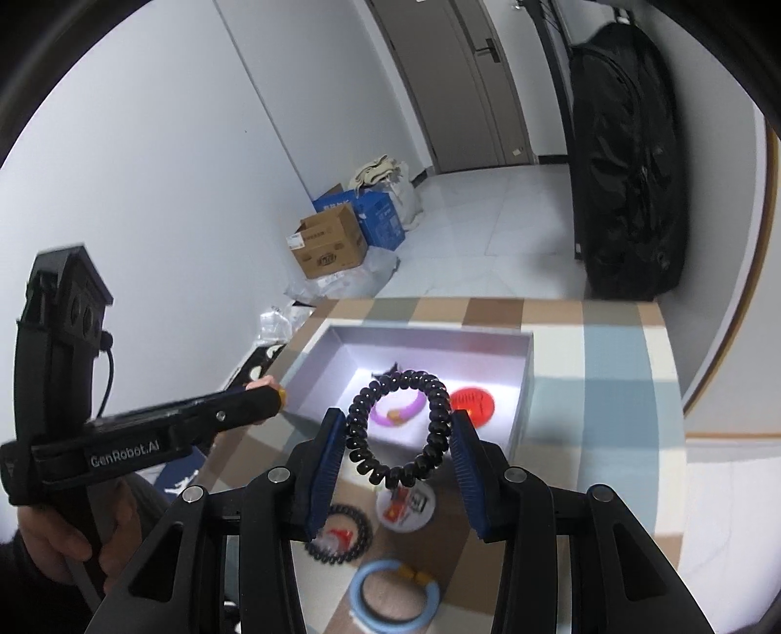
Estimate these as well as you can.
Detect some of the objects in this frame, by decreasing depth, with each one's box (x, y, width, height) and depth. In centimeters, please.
- blue box: [313, 191, 92, 59], 129.4 cm
- clear plastic bag: [285, 246, 114, 59], 113.2 cm
- brown cardboard box: [288, 204, 80, 75], 108.6 cm
- clear plastic bag: [256, 302, 57, 45], 107.4 cm
- white box: [286, 325, 247, 140], 28.9 cm
- purple hair tie: [370, 390, 57, 37], 23.5 cm
- red round badge: [451, 387, 44, 41], 22.5 cm
- round white badge: [375, 481, 61, 52], 18.3 cm

